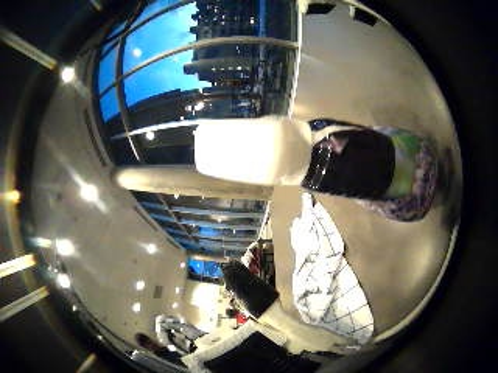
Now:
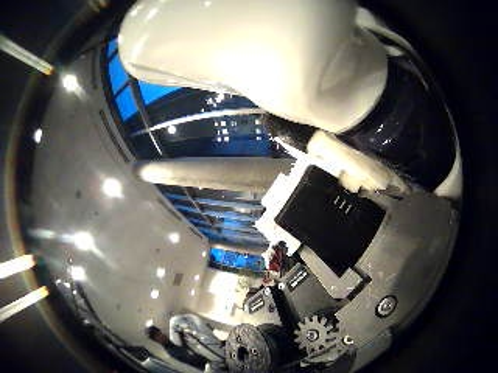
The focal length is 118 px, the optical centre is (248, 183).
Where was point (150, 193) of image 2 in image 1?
[126, 201]
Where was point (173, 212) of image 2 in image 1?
[149, 221]
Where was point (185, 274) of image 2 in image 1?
[165, 286]
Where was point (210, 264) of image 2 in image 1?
[190, 276]
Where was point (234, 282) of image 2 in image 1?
[216, 292]
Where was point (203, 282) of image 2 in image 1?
[184, 294]
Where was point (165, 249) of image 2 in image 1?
[142, 260]
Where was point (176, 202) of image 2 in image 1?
[152, 211]
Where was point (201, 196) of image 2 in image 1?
[177, 205]
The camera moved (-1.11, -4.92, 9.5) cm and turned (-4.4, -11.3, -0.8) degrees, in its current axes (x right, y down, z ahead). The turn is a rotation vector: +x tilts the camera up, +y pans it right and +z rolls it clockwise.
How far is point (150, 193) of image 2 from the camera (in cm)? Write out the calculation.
Same point in image 1: (126, 201)
Lens distortion: too large to triangulate
Estimated depth ≈ 307.8 cm
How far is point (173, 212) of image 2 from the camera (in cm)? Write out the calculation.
Same point in image 1: (149, 221)
Lens distortion: too large to triangulate
Estimated depth ≈ 408.0 cm
